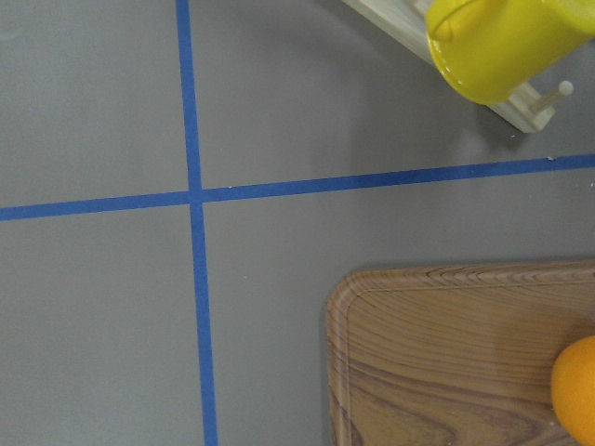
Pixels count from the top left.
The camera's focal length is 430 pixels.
### Range to the surface at x=212, y=342? A rough figure will do.
~0.32 m

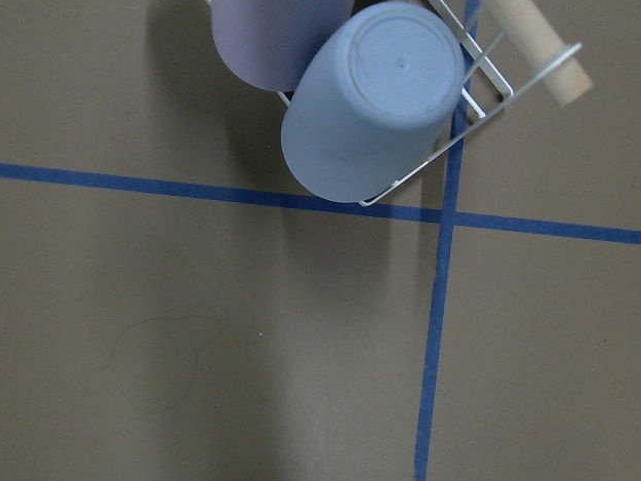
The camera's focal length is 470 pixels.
### Range to the surface at x=509, y=189? A rough figure will do.
~0.34 m

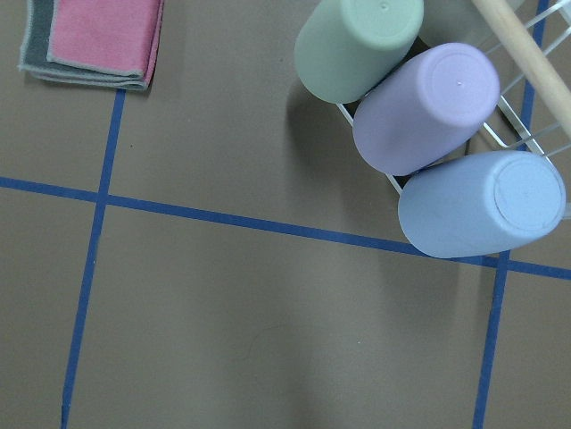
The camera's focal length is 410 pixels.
### Range to the surface at x=14, y=32? A rough figure will do.
~0.41 m

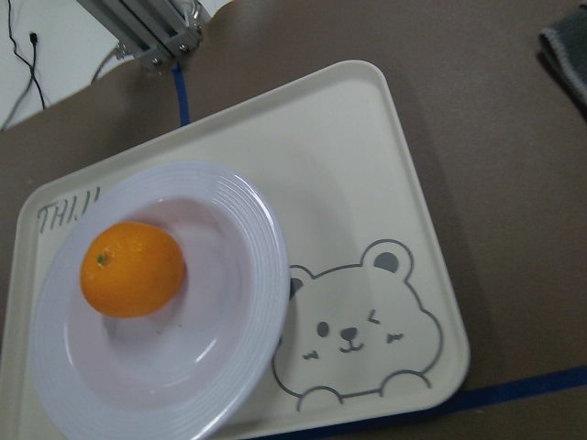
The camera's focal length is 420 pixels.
### Range to the surface at x=326, y=89? A rough figure will do.
~0.35 m

